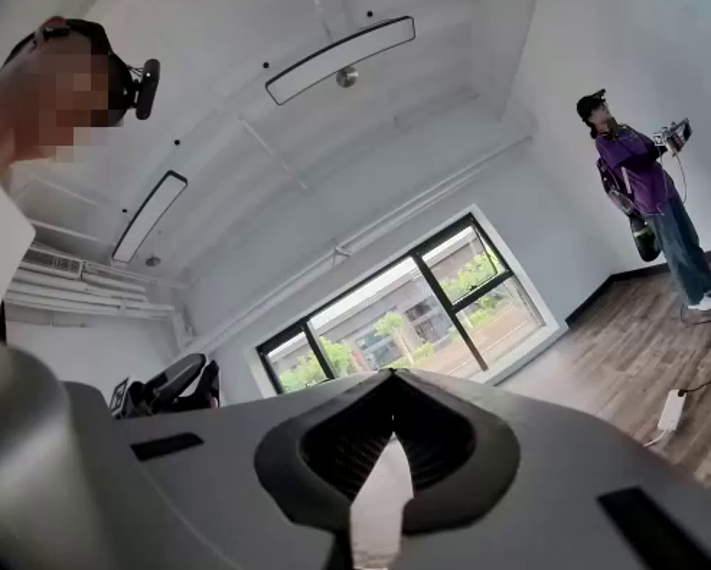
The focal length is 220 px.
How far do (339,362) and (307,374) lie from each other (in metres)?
0.47

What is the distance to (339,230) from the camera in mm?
2321

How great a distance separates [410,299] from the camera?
245.2 cm

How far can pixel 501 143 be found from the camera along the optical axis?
1.61m

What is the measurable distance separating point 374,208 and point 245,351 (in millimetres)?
2423

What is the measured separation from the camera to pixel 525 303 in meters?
2.07

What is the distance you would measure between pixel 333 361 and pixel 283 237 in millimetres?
1613

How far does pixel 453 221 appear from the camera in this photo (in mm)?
2251

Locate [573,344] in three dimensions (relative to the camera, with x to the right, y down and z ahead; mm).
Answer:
(1970, 620, 1402)

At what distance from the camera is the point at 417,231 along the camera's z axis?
7.134 ft

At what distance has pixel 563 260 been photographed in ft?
5.43

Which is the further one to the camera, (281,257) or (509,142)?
(281,257)

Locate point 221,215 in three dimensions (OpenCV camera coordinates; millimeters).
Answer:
(-1655, -797, 2425)

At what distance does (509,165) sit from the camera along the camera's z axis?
1896 millimetres

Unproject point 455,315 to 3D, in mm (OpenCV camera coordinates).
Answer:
(1096, 357, 2259)

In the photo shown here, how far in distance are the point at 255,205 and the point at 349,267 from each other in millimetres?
1424

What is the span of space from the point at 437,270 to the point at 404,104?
2.05 metres

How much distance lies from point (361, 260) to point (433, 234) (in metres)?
0.89

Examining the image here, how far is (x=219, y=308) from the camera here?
9.005 ft

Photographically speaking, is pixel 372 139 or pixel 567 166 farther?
pixel 372 139
